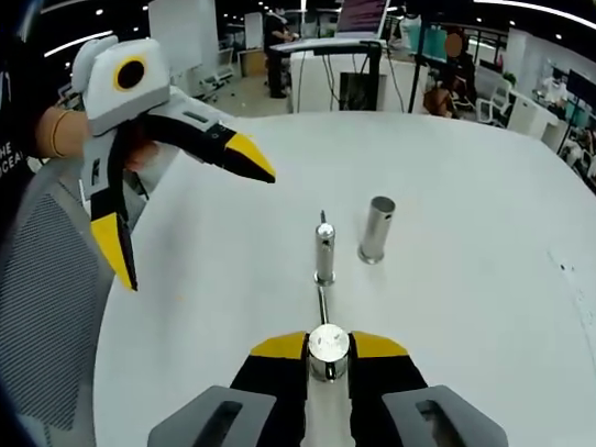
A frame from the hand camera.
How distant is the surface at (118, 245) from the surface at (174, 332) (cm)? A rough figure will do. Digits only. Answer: 11
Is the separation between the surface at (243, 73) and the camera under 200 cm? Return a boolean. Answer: False
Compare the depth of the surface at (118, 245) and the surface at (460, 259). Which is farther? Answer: surface at (460, 259)
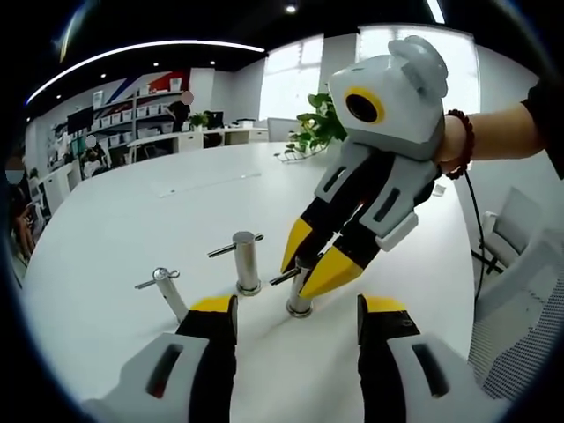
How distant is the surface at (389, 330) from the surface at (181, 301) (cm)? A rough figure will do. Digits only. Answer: 15
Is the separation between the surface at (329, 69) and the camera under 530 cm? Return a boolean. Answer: True
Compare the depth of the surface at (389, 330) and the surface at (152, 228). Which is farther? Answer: surface at (152, 228)
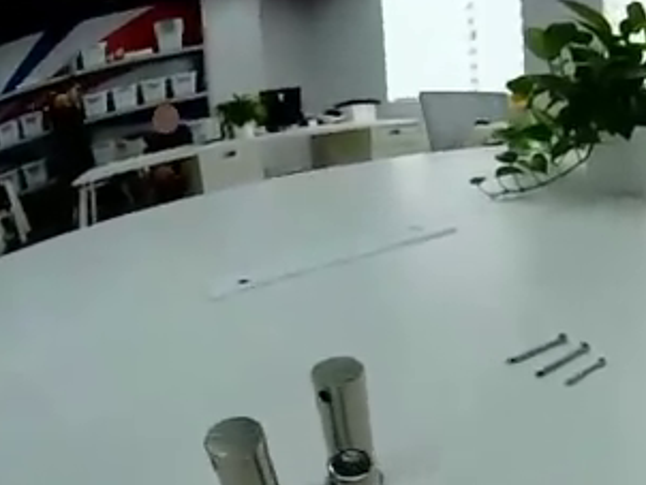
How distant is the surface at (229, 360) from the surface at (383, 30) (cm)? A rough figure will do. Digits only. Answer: 475
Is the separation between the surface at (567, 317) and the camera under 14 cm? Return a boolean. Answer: False
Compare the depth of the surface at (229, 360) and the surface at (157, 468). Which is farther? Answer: surface at (229, 360)
